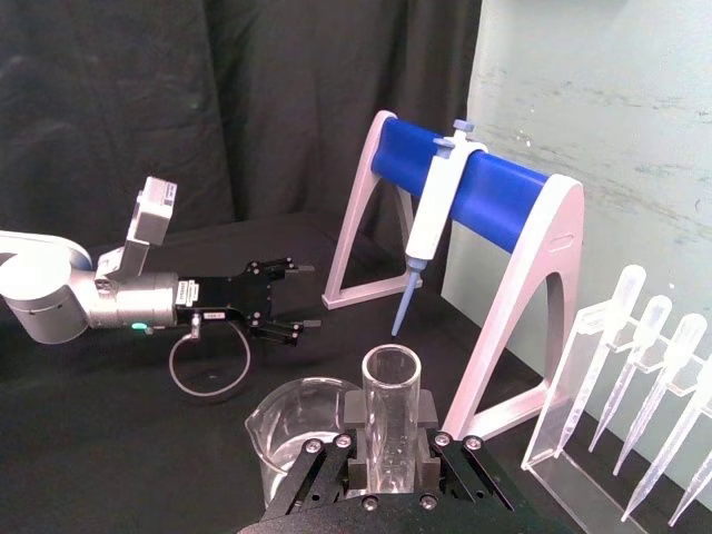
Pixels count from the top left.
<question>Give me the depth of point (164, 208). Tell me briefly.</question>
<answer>34.6 centimetres from the camera.</answer>
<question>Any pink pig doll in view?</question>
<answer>no</answer>
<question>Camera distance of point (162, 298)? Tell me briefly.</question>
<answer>About 43.4 centimetres from the camera.</answer>
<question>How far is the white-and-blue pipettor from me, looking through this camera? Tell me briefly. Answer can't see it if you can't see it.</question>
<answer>Close to 42.0 centimetres.</answer>
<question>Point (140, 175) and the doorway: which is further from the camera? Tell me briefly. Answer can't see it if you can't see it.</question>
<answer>can't see it</answer>
